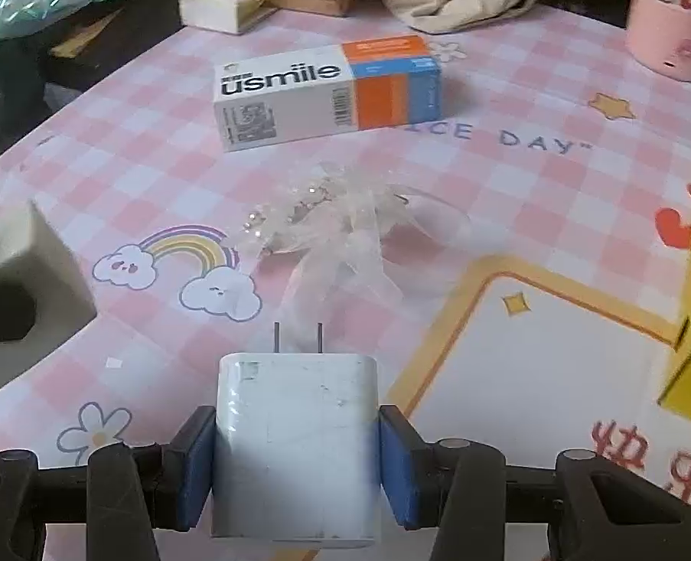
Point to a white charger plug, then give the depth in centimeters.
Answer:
[294, 448], 13.1 centimeters

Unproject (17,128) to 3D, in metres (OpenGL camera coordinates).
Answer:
(-0.329, 0.156, -0.495)

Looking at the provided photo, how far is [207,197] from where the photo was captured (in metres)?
0.344

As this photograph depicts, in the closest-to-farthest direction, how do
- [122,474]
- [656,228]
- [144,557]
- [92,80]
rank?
[144,557], [122,474], [656,228], [92,80]

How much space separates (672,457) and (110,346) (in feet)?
0.910

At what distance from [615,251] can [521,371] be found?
0.101 metres

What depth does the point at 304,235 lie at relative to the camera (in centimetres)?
31.5

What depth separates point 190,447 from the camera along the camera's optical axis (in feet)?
0.369

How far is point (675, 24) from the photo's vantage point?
378mm

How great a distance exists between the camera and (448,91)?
40.3 centimetres

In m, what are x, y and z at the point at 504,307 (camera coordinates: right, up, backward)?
(0.079, -0.013, -0.277)

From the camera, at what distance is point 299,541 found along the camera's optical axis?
122mm

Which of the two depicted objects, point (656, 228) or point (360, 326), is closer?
point (360, 326)

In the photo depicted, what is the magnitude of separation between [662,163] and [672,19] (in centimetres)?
14.7

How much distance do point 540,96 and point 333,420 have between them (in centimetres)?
34.6

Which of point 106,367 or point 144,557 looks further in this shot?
point 106,367

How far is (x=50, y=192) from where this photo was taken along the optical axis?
36.3 centimetres

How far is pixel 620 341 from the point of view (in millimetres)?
258
